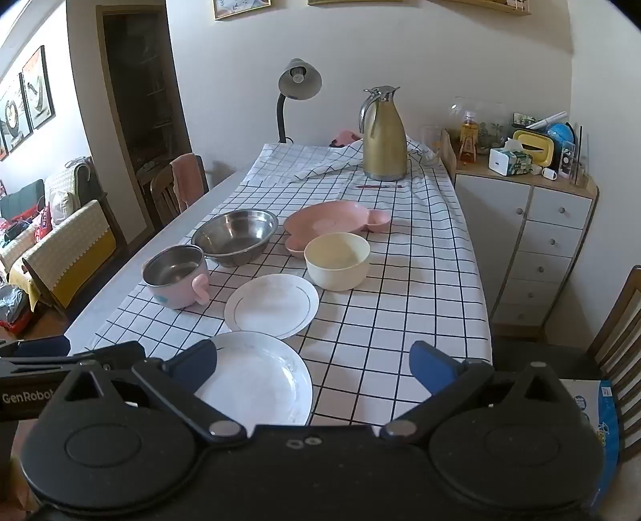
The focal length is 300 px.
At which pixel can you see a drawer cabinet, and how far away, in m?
[533,241], 0.926 m

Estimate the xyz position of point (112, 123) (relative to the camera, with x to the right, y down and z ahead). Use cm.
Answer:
(-165.2, -121.8, 178.9)

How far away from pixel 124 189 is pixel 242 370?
241.5 centimetres

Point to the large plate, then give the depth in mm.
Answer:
(257, 381), 383 mm

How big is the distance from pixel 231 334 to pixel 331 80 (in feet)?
3.80

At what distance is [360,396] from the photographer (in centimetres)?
36.0

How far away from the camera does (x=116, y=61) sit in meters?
2.07

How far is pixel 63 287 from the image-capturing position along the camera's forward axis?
4.881ft

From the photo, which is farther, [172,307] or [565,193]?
[565,193]

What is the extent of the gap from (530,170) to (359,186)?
0.68 metres

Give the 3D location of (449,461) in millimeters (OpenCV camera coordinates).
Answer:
(24, 33, 41)

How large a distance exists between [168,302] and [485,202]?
3.299ft

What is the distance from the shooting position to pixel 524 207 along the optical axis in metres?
0.86

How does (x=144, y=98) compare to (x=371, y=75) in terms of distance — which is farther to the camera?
(x=144, y=98)

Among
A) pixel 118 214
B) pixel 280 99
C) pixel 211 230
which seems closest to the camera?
pixel 211 230

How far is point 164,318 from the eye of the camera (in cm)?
50.5

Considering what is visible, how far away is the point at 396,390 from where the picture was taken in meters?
0.36

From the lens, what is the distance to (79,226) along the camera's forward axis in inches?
62.75

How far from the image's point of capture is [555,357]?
636mm
